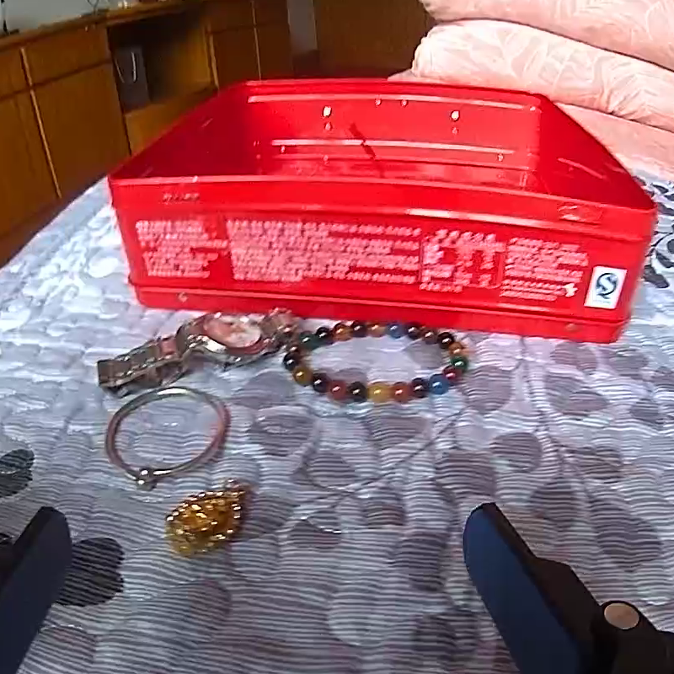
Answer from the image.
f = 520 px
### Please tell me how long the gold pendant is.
That's around 25 millimetres.

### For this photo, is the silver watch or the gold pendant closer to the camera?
Looks like the gold pendant.

